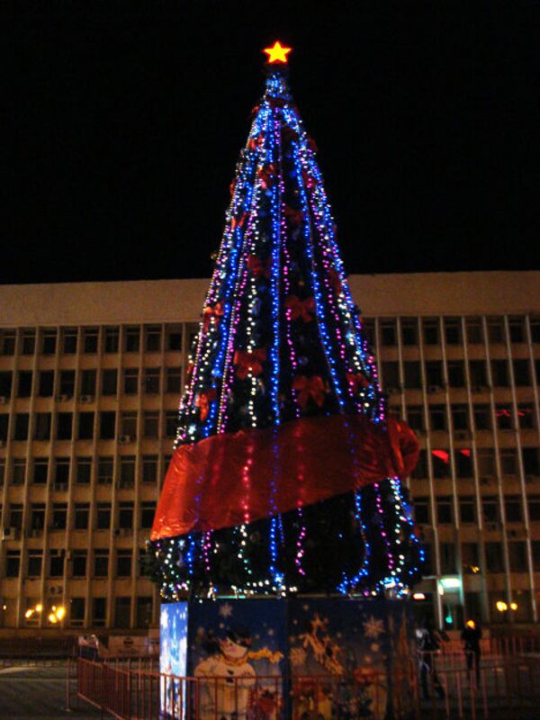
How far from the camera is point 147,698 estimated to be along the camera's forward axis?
1338 cm

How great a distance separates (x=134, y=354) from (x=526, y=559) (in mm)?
23596

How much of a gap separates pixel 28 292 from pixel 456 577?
28182 mm

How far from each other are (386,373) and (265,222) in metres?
30.7

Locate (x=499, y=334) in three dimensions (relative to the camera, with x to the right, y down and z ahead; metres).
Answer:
(12.88, -1.44, 42.78)

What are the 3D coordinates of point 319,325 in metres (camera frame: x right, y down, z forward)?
(0.78, -0.54, 11.94)

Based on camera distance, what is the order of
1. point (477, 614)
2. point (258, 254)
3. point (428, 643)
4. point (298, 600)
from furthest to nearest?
1. point (477, 614)
2. point (428, 643)
3. point (258, 254)
4. point (298, 600)

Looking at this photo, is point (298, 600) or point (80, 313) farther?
point (80, 313)

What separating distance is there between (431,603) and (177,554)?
1209 inches

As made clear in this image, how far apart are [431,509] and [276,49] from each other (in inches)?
1169

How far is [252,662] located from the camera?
995 centimetres

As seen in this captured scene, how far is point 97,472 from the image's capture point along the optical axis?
135ft

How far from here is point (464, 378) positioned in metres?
41.9

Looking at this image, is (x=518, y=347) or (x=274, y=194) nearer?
(x=274, y=194)

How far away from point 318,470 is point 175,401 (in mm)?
31689

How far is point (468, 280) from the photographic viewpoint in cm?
4275

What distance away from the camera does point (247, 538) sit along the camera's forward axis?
1054 centimetres

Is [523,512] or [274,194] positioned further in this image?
[523,512]

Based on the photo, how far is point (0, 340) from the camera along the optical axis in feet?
143

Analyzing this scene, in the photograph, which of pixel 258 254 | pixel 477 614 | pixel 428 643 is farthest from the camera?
pixel 477 614

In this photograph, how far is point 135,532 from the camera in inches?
1565

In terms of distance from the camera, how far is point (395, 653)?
403 inches

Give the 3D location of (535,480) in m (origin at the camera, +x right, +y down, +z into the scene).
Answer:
(13.89, 6.30, 39.88)
